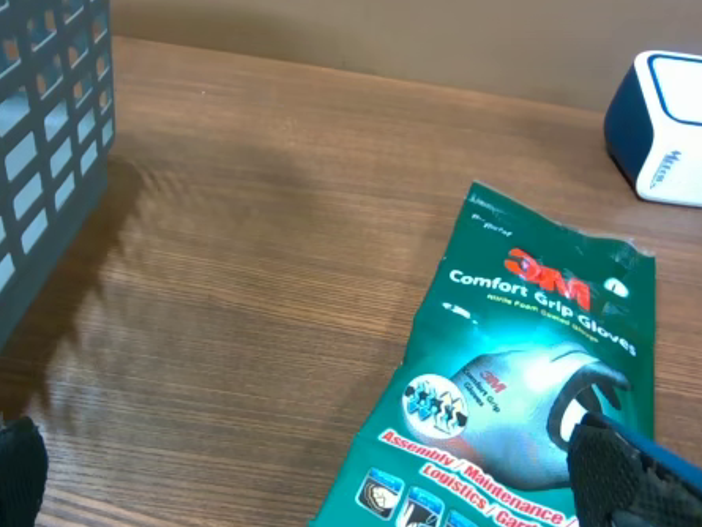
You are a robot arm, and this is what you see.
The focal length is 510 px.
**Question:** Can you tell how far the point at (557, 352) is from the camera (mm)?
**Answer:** 282 millimetres

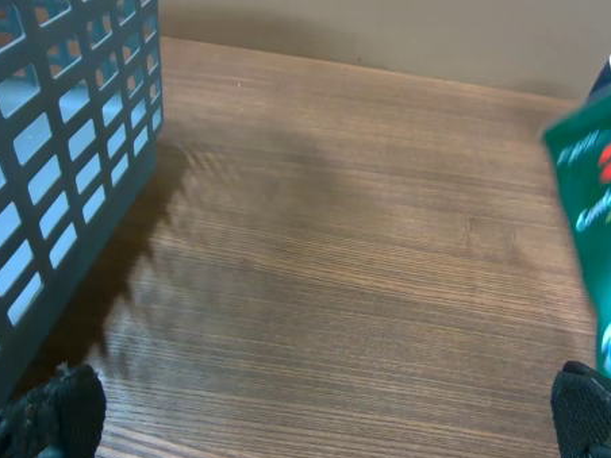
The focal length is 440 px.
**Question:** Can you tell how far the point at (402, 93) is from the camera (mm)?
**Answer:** 528 millimetres

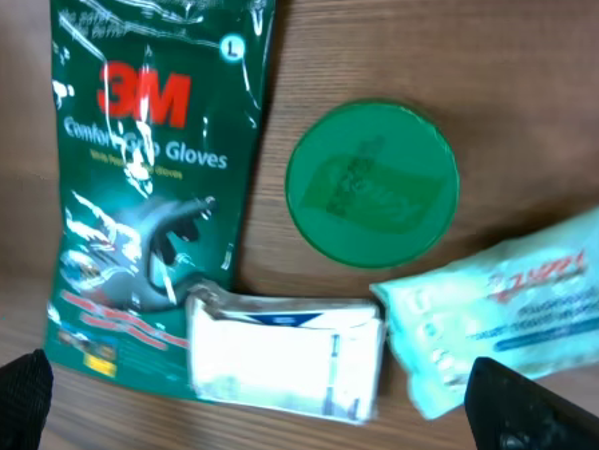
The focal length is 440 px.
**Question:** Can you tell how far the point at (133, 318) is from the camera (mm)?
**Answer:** 298 millimetres

